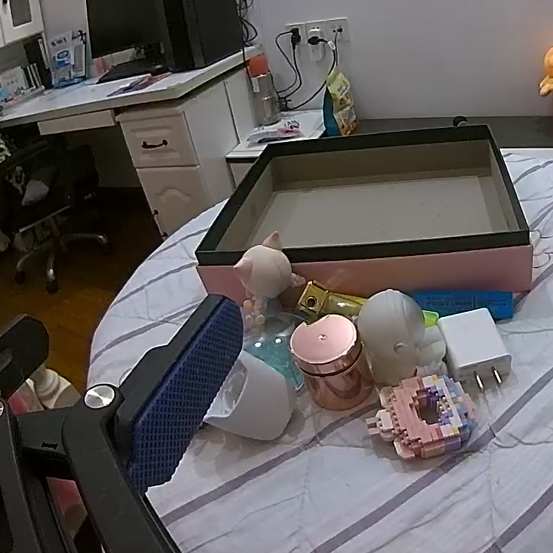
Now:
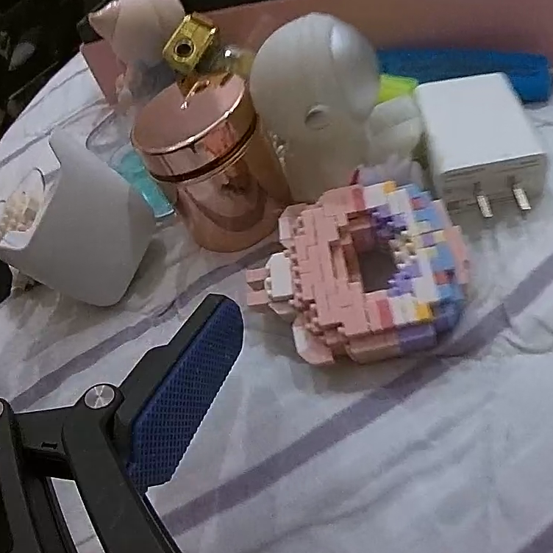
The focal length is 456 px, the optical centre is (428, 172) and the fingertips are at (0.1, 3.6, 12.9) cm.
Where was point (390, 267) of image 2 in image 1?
[437, 413]
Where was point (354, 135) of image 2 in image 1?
[413, 353]
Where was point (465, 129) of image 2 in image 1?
[467, 343]
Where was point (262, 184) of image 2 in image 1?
[362, 374]
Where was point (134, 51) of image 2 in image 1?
[263, 290]
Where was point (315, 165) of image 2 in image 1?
[393, 367]
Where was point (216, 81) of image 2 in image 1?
[334, 322]
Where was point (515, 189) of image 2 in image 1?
[495, 372]
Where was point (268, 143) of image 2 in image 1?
[366, 355]
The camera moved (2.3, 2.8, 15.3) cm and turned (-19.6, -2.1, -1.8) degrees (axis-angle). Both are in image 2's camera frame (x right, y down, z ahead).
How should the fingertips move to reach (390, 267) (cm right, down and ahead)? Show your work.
Match in image 1: (437, 413)
Lens distortion: large, but it mostly cancels out here
Corrected for the turn = (437, 413) rotated by (19.6, 2.1, 1.8) degrees = (448, 239)
Shift in x = 448 - 390 = 58 px
Pixels from centre = 448 - 428 = 20 px
Depth = (focal length * move right - pixels from centre * move ahead) / shift = (456 * 2.3 - 20 * 15.3) / 58 = (1048.8 - 306) / 58 = 742.8 / 58 = 12.8 cm
Right of the camera = (x - centre x) * depth / focal length = (390 - 428) * 12.8 / 456 = -1.1 cm
Down from the camera = (y - centre y) * depth / focal length = (267 - 172) * 12.8 / 456 = 2.7 cm
Offset = (right, down, depth) - fingertips = (-1.1, 2.7, 12.8) - (0.1, 3.6, 12.9) = (-1.2, -0.9, -0.1) cm
Would the fingertips close on that exact spot? yes
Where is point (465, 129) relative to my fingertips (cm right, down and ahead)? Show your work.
Match in image 1: (467, 343)
Lens distortion: too large to triangulate
Depth: about 15.5 cm
Right of the camera = (x - centre x) * depth / focal length = (465 - 428) * 15.5 / 456 = 1.3 cm
Down from the camera = (y - centre y) * depth / focal length = (129 - 172) * 15.5 / 456 = -1.5 cm
Offset = (right, down, depth) - fingertips = (1.3, -1.5, 15.5) - (0.1, 3.6, 12.9) = (1.2, -5.1, 2.6) cm
Would the fingertips close on that exact spot? no
